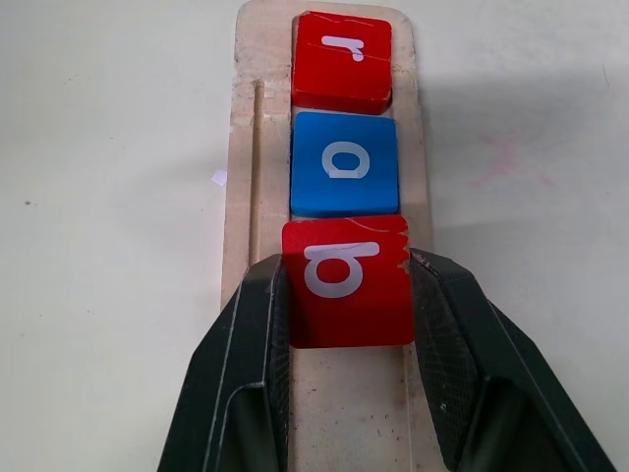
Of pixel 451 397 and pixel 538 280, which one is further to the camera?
pixel 538 280

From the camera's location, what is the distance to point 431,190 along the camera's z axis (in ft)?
0.448

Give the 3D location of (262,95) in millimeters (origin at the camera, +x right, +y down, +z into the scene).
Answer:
(-16, -48, 133)

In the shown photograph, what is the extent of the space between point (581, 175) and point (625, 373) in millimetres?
69

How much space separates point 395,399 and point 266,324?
0.063 metres

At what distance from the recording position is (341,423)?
0.110m

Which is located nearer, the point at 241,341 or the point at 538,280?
the point at 241,341

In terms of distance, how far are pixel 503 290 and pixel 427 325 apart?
0.060 meters

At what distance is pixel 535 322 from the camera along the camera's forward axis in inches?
5.00

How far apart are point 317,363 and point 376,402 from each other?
20 mm

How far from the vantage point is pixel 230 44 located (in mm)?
151

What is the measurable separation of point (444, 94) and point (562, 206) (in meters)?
0.059

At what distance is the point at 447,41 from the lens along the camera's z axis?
0.153 meters

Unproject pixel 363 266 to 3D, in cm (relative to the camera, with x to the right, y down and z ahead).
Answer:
(1.4, 0.8, 9.7)

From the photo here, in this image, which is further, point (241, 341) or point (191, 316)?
point (191, 316)

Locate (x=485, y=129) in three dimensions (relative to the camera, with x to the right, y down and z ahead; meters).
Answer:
(0.066, -0.040, 0.144)

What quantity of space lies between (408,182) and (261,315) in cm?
7.9

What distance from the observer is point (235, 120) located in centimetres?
13.2

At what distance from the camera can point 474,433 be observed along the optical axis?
0.064m

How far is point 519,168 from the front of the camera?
0.463 feet

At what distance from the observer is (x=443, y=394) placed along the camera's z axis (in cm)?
7.3
